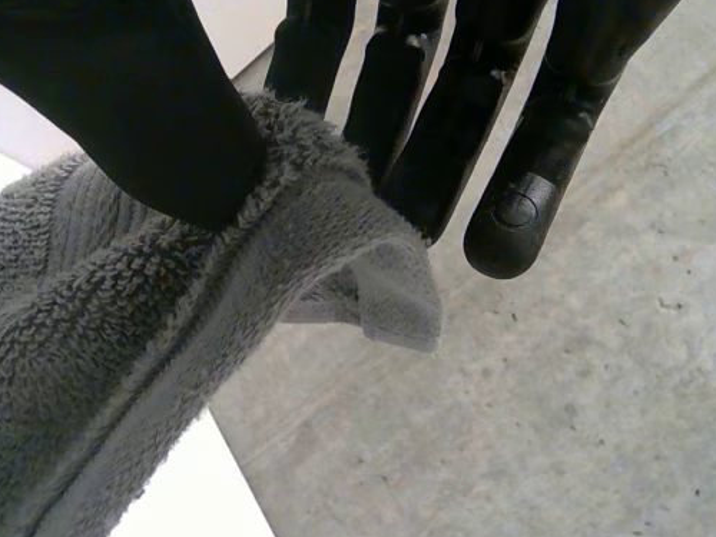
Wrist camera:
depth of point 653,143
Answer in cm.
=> 72.7
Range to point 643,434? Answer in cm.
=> 63.9
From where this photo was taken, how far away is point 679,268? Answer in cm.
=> 67.5
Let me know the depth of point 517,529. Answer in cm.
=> 65.3
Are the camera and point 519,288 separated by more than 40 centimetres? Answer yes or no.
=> Yes.
